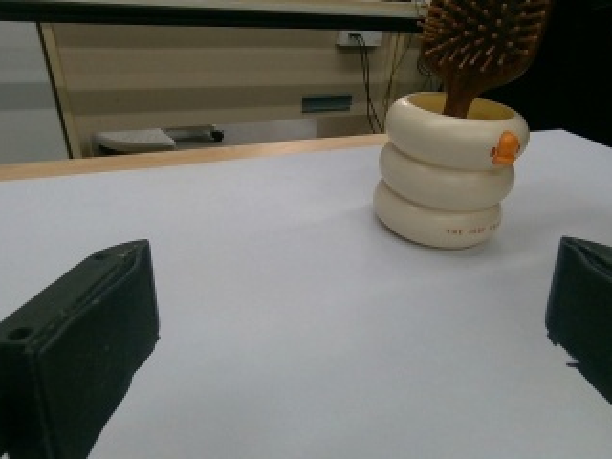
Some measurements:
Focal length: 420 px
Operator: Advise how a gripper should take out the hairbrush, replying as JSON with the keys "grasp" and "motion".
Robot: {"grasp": "close gently on the exposed part of the brush, avoiding the bristles", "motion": "lift straight up until the handle clears the rim"}
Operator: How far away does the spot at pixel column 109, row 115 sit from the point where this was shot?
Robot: The depth is 1333 millimetres.
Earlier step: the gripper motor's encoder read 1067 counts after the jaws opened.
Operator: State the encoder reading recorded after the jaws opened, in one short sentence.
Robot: The encoder read 1067 counts after the jaws opened.
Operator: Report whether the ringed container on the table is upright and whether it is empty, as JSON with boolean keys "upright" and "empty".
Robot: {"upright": true, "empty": false}
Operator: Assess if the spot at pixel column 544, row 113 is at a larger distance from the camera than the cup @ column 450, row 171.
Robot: yes
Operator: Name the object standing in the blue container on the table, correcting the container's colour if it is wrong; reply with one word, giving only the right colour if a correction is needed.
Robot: Cream
